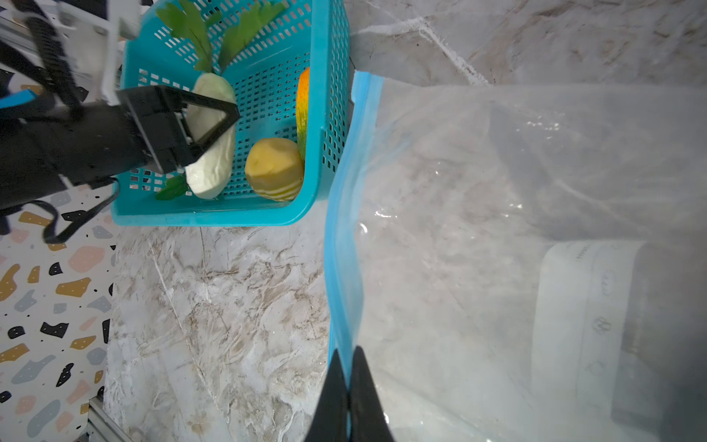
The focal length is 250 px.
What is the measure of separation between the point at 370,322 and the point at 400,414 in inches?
3.14

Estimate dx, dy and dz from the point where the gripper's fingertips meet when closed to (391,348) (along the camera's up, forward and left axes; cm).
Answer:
(-6.7, 14.5, -4.3)

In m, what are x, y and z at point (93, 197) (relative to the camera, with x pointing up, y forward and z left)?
(0.048, 0.591, 0.609)

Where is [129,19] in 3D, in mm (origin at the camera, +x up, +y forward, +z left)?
(152, 201, 178)

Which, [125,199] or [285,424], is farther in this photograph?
[125,199]

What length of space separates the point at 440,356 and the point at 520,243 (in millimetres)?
112

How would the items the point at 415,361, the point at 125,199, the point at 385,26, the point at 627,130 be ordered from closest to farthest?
the point at 627,130 → the point at 415,361 → the point at 385,26 → the point at 125,199

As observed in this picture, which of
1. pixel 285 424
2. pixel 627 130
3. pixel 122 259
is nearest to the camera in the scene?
pixel 627 130

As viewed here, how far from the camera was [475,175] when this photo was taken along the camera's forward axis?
214 millimetres

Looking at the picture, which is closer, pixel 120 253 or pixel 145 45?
pixel 145 45

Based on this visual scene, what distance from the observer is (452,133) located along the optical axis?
0.740 ft

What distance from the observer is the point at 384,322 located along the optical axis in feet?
0.804

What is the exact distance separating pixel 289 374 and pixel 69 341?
61.9 centimetres

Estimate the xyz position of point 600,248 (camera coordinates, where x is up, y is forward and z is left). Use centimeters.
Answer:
(-1.9, 17.2, -17.5)

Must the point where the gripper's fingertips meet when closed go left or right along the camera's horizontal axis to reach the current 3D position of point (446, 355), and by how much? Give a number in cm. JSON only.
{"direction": "right", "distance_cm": 8.6}

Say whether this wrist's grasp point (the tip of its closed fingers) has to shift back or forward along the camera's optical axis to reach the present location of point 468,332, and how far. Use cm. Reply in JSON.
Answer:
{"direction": "forward", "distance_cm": 11.4}

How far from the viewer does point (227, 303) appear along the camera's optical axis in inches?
14.31

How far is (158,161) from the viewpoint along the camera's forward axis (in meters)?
0.214

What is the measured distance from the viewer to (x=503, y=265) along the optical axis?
7.84 inches

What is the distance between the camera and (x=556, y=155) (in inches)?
7.39

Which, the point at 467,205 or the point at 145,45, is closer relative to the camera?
the point at 467,205

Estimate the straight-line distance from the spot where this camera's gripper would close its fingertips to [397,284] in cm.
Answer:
15.5

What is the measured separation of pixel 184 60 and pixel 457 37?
383 millimetres

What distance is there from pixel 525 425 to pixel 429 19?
1.106 ft

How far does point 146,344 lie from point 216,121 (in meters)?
0.452

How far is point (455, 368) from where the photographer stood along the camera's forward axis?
0.693ft

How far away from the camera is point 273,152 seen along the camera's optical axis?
26.2cm
